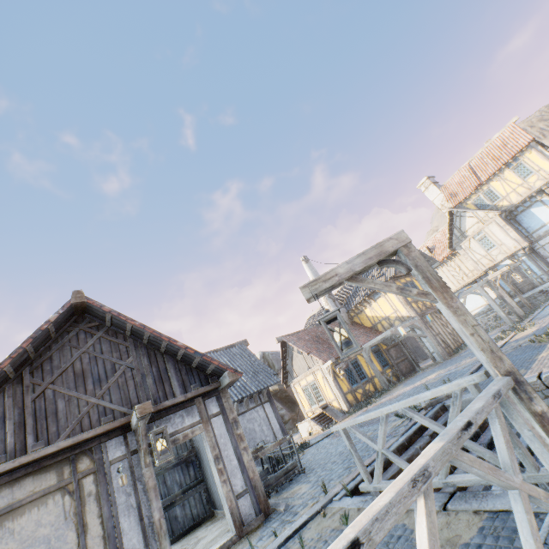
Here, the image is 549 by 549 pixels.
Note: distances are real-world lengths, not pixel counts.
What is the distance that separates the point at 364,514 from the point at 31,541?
6393mm

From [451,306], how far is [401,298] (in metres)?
16.9

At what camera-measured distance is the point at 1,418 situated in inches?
201

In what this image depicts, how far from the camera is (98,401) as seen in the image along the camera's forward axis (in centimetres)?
585

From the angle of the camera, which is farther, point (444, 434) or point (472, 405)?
point (472, 405)

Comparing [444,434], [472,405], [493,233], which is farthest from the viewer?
[493,233]

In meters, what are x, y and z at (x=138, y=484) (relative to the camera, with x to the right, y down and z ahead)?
(-2.76, 4.26, 5.57)

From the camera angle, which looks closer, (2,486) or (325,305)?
(2,486)

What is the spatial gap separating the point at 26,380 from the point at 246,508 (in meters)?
5.38

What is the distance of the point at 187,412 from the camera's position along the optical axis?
6.71 meters

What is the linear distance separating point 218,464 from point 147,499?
149 centimetres

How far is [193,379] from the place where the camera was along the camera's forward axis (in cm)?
696

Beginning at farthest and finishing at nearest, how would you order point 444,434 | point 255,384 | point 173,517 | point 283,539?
point 255,384
point 173,517
point 283,539
point 444,434

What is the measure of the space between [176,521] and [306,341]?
37.6 feet

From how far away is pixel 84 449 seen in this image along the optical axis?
18.0 feet

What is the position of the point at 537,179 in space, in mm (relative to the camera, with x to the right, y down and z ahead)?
(19605, -7068, 20469)

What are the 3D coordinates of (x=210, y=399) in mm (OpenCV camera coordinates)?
(-1655, 3233, 7109)

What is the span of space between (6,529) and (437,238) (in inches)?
1323

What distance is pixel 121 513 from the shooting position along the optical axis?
5.23m

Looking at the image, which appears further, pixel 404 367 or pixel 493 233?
pixel 493 233

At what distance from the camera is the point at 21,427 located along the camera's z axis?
16.9 ft

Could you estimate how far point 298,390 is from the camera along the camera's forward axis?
18.5 meters

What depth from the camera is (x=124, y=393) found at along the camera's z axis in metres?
6.16
